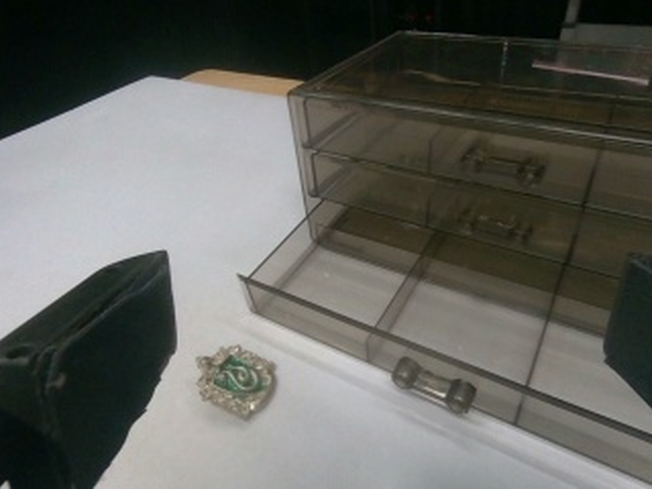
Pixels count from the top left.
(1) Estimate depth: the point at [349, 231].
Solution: 27.9cm
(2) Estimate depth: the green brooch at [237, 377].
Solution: 21.3cm
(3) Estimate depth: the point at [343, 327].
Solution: 21.1cm
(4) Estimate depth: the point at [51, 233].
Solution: 34.9cm
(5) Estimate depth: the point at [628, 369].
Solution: 8.2cm
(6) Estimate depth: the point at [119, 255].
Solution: 31.5cm
